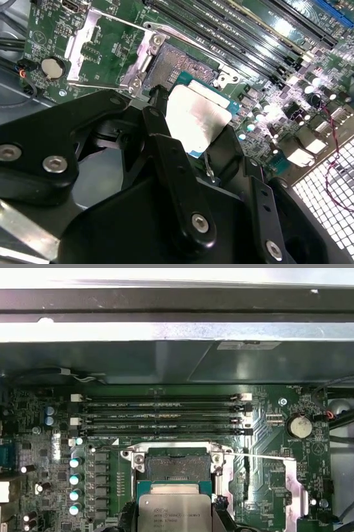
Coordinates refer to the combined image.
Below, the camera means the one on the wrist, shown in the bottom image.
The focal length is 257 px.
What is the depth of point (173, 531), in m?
0.15
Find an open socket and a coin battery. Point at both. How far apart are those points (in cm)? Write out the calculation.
Open socket: pixel (173, 464), depth ~ 23.3 cm
Coin battery: pixel (300, 426), depth ~ 23.3 cm
Difference across the image ~ 12.2 cm
Depth difference = 23.3 - 23.3 = 0.0 cm
Distance = sqrt(difference across the image**2 + depth difference**2) = sqrt(12.2**2 + 0.0**2) = 12.2 cm
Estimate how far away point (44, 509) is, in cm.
23.2
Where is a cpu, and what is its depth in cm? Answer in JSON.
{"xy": [175, 525], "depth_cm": 14.9}
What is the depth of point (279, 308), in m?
0.09
